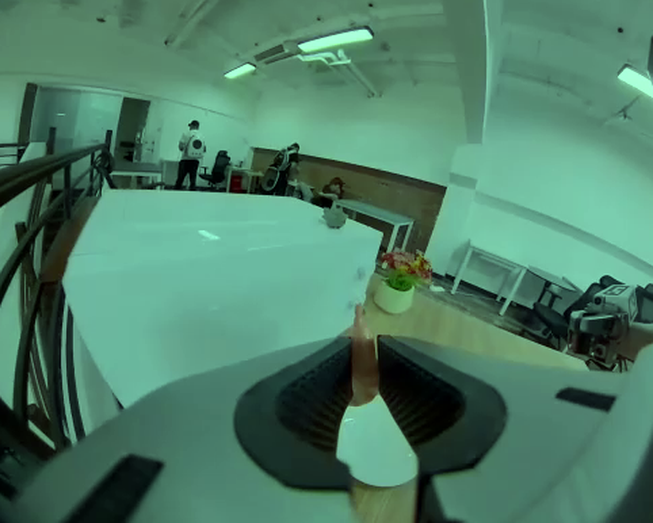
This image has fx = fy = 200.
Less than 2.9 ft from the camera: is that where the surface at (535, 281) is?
no
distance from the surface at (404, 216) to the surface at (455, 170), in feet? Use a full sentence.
The distance from the surface at (404, 216) to the surface at (455, 170) is 3.8 ft.
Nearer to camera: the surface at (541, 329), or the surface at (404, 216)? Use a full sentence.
For the surface at (541, 329) versus the surface at (404, 216), closer to the camera is the surface at (541, 329).
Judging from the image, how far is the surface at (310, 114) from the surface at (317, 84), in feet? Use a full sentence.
The segment joining the surface at (310, 114) and the surface at (317, 84) has a length of 2.3 ft.
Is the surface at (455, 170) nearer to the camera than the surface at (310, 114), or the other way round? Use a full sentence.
Looking at the surface at (310, 114) and the surface at (455, 170), what sits nearer the lens is the surface at (455, 170).
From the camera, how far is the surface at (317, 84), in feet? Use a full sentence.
From the lens, the surface at (317, 84) is about 11.5 ft away.
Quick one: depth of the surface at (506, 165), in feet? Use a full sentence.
The camera is separated from the surface at (506, 165) by 6.5 ft.
